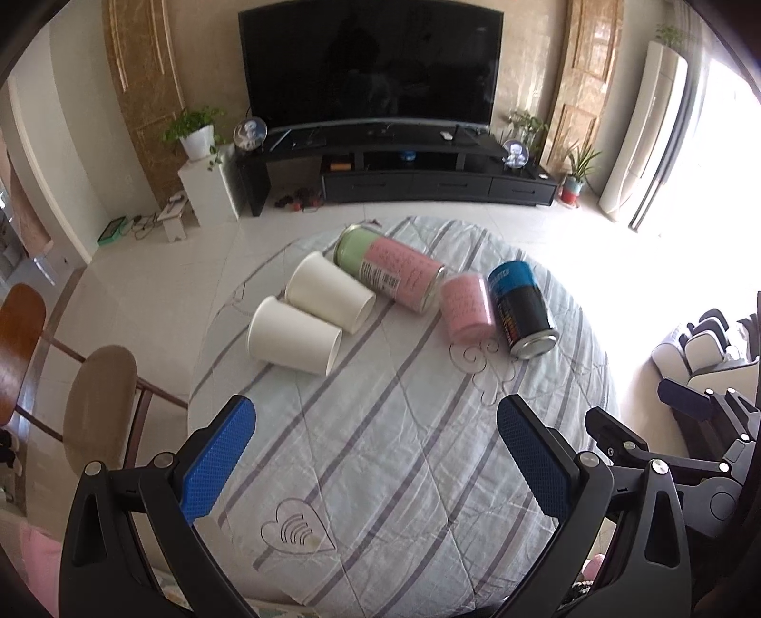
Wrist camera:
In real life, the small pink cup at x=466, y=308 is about 0.084 m long.
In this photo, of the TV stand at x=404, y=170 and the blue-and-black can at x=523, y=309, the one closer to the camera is the blue-and-black can.
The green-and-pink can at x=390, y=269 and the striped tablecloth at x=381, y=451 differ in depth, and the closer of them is the striped tablecloth.
